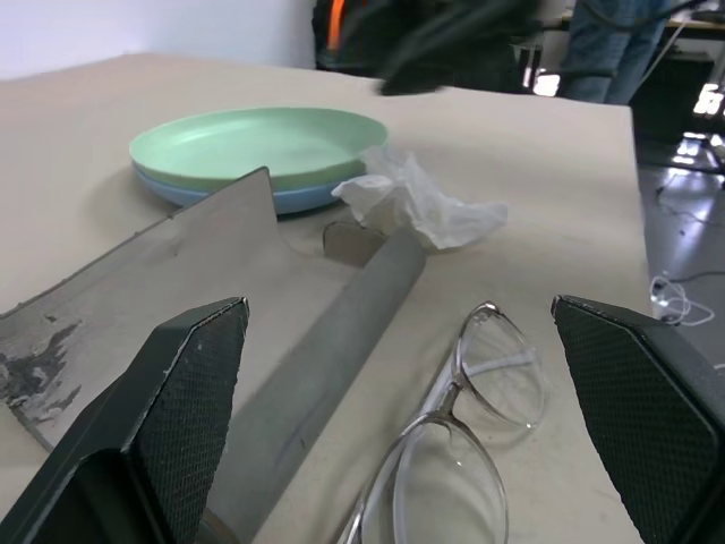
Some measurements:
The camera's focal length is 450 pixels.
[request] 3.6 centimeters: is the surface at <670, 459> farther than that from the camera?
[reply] yes
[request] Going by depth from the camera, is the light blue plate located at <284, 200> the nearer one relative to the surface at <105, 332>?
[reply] no
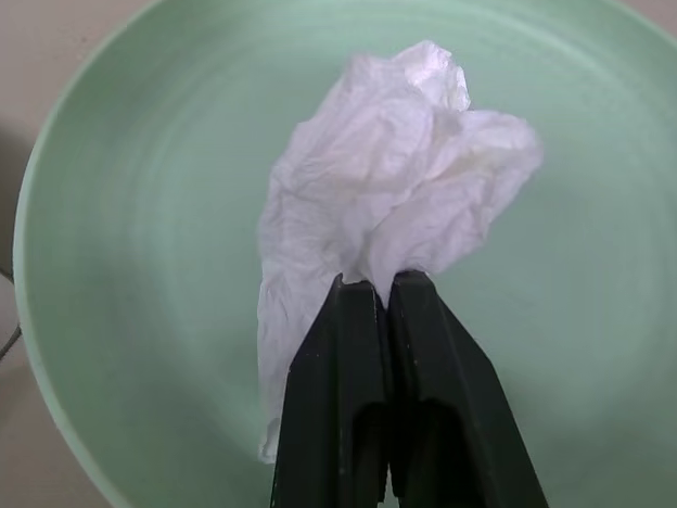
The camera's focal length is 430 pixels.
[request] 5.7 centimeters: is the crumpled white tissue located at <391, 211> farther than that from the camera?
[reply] yes
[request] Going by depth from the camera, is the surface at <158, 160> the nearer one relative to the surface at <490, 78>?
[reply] yes
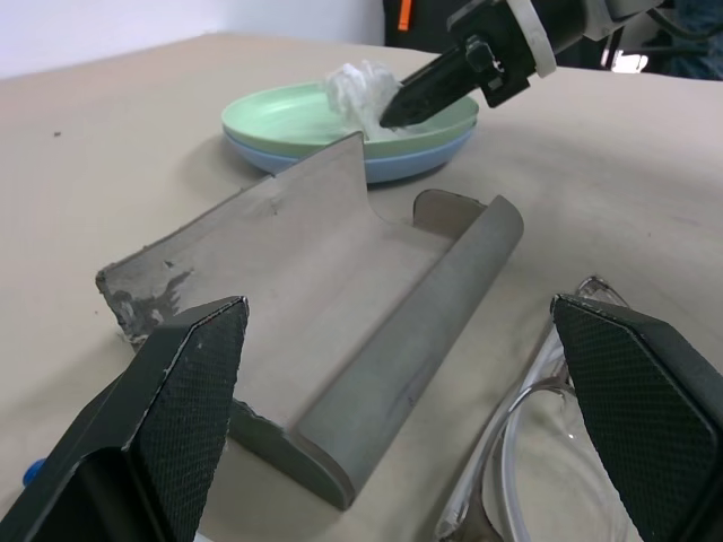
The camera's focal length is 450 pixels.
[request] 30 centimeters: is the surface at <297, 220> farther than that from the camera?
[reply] no
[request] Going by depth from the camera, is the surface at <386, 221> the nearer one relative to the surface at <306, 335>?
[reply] no
